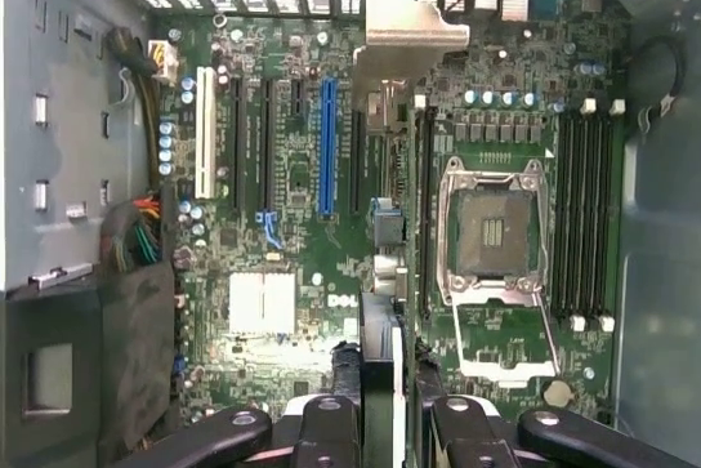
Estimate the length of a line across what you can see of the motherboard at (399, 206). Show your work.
Real size ≈ 30.2 cm
Edges: (180, 209), (618, 204)
Size in the image = √((618 - 180)² + (209 - 204)²) = 438 px
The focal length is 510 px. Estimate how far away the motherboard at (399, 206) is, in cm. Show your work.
Depth = focal length · real size / size in the image = 510 · 30.2 / 438 = 35.2 cm
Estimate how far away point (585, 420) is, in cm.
9.7
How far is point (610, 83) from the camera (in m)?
0.349
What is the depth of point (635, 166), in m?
0.344
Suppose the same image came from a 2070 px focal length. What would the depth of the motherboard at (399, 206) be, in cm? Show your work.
Depth = focal length · real size / size in the image = 2070 · 30.2 / 438 = 142.7 cm
